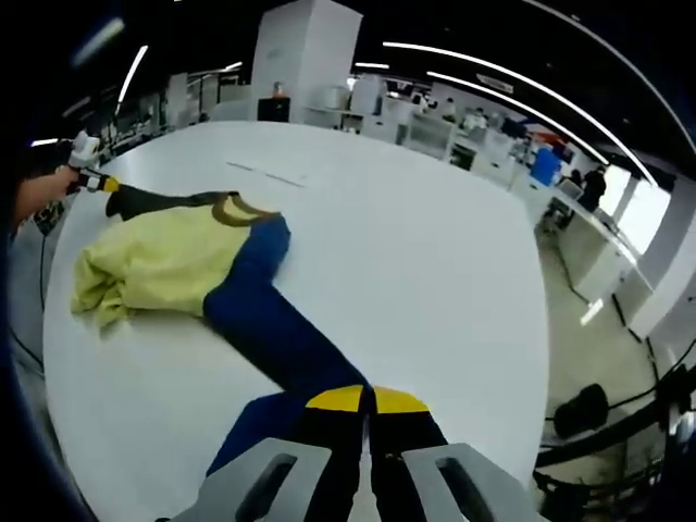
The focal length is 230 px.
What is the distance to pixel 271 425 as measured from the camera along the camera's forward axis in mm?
113

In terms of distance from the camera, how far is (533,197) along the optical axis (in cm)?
149.2

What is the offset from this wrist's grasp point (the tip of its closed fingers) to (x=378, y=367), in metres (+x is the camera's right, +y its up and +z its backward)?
(0.005, -0.016, -0.046)

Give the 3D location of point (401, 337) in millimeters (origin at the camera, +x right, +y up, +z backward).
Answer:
(38, -53, -197)

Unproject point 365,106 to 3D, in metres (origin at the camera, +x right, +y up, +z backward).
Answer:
(0.081, 1.811, -1.957)

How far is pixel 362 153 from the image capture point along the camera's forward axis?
24.17 inches

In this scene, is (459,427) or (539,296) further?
(539,296)

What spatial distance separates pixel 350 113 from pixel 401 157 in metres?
2.00

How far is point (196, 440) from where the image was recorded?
0.10 metres

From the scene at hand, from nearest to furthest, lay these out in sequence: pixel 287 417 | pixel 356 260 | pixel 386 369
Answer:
1. pixel 287 417
2. pixel 386 369
3. pixel 356 260

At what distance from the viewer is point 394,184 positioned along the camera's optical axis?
0.46 m

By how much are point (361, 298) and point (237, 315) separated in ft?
0.38

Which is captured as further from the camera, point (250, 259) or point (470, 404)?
point (250, 259)

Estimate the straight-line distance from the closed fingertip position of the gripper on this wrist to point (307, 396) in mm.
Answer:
49

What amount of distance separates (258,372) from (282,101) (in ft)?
9.83

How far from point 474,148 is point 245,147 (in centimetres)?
187.6

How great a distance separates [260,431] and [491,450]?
17.2 cm

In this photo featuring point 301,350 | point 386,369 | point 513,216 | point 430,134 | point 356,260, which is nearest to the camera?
point 301,350

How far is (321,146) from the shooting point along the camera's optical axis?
2.054ft

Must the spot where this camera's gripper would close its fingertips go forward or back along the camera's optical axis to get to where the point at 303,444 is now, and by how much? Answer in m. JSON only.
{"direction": "back", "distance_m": 0.071}

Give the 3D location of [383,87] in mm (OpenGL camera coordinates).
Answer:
(269, 2038, -1856)

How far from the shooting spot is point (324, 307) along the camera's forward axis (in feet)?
0.69

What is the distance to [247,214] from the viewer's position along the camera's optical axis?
0.909ft

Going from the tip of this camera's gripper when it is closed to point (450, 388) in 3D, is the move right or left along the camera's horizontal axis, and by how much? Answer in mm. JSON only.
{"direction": "right", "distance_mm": 65}

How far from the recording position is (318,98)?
2394 mm

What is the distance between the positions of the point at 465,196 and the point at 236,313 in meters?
0.54

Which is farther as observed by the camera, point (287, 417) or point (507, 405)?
point (507, 405)
